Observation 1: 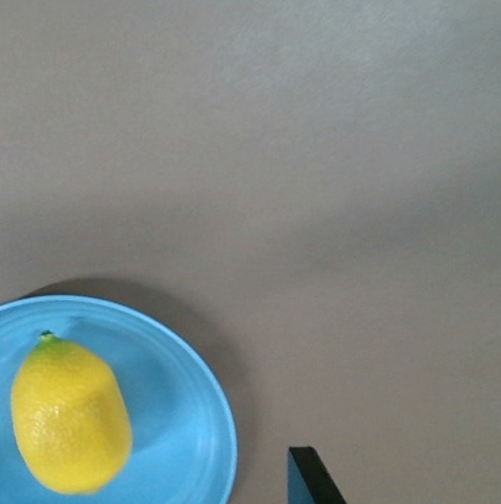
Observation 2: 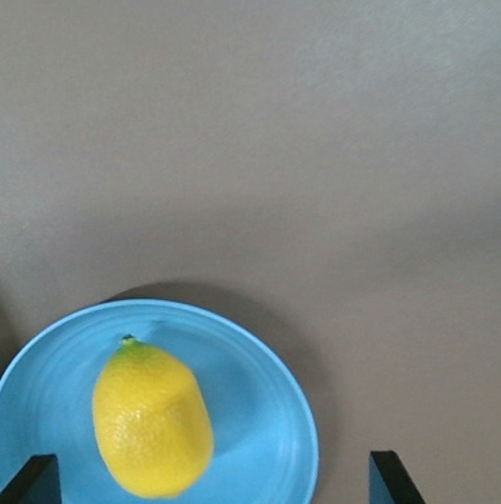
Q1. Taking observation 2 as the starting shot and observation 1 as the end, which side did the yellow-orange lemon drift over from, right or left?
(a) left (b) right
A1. b

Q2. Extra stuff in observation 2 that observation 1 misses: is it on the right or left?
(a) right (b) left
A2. b

